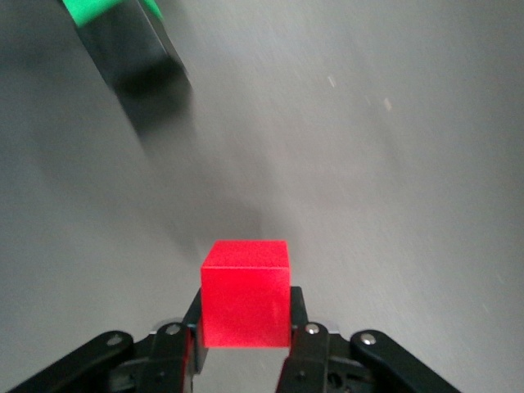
Suppose a fan blew on the black cube at x=135, y=58 from the side that faces away from the centre of the picture. Which way would it get pushed, right or left?
Right.
Would light from a torch held at the black cube at x=135, y=58 have to travel right or left across the picture to reach the red cube at x=245, y=294?
Right.
Scanning upward from the bottom edge of the image, which of the black cube at x=135, y=58 or the red cube at x=245, y=294 do you hit last?
The black cube.
